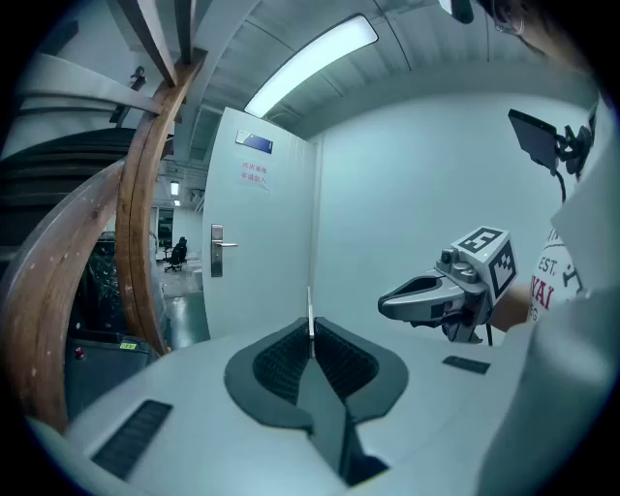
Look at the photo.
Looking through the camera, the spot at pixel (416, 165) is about 49 centimetres away.
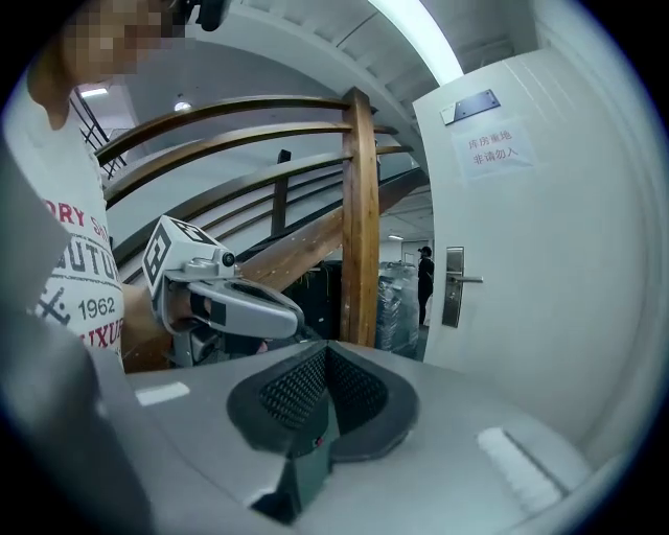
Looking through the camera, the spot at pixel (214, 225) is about 157 centimetres away.
